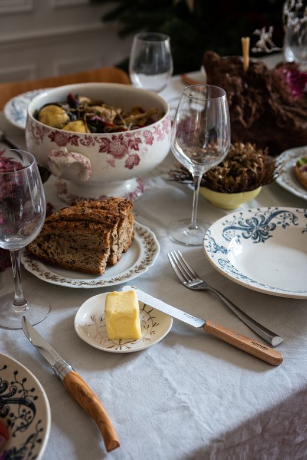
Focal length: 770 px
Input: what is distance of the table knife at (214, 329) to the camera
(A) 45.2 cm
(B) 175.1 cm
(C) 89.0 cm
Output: C
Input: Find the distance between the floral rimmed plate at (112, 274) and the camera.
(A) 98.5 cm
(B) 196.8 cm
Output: A
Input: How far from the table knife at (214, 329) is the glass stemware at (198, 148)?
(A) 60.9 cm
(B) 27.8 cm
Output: B
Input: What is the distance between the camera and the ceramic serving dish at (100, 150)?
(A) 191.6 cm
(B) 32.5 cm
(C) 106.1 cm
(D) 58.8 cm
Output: C
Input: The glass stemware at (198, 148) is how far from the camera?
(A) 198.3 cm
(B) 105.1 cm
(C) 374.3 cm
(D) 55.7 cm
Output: B
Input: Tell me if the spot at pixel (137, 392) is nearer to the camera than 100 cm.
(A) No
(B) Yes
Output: B
